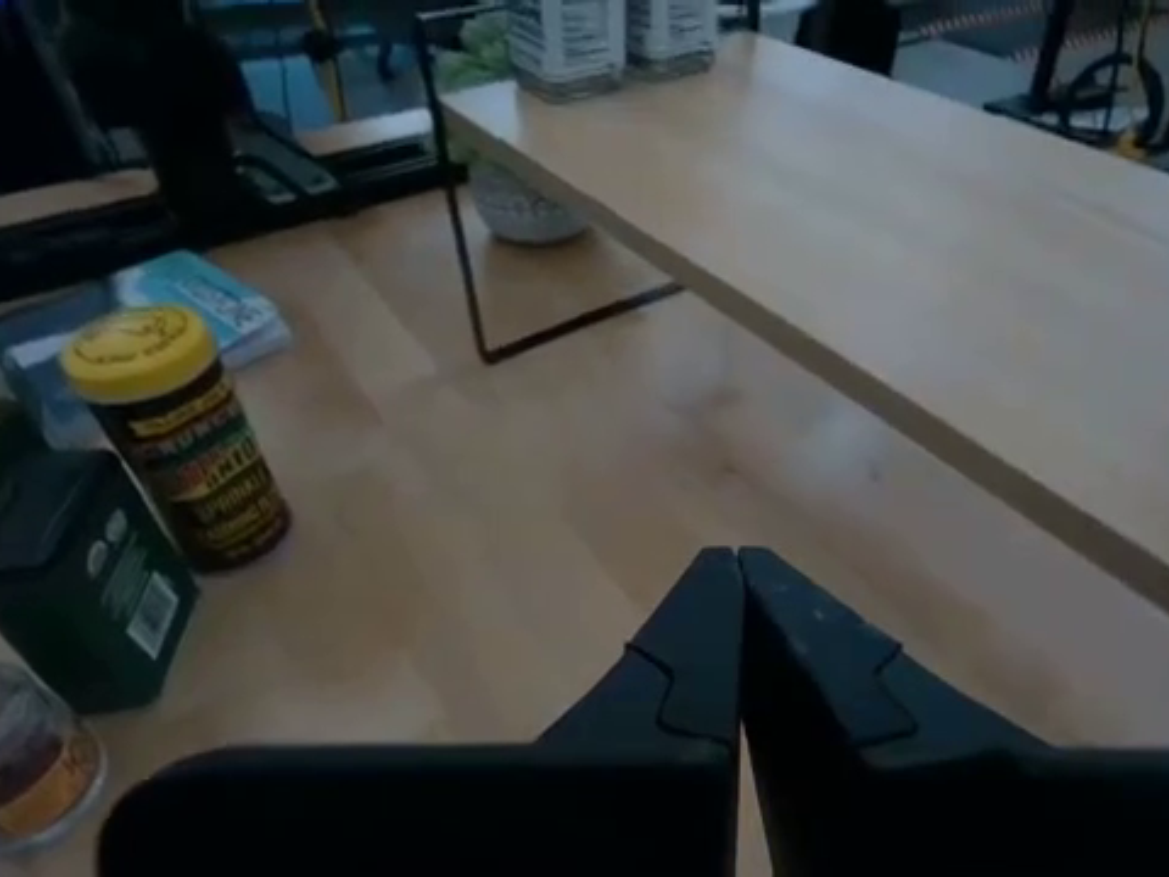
Input: Splitting the photo down the middle, which half would be wrong to throw away if the yellow-lidded jar is needed, left or right?
1) right
2) left
Output: 2) left
Input: If I push the yellow-lidded jar from its left side, will it move toward the centre or away from the centre of the photo?
1) toward the centre
2) away from the centre
Output: 1) toward the centre
